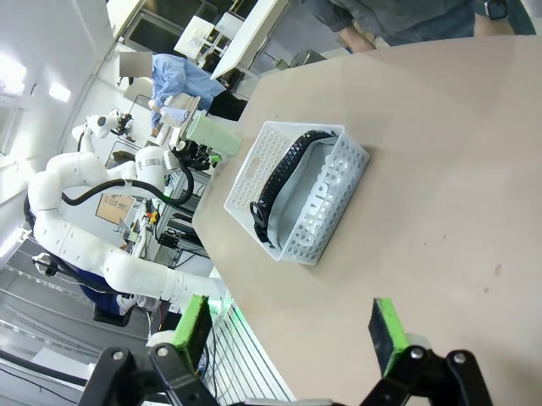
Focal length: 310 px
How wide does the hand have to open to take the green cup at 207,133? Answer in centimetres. The green cup at 207,133: about 7.3 cm.
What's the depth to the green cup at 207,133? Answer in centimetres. Close to 89.2 cm.
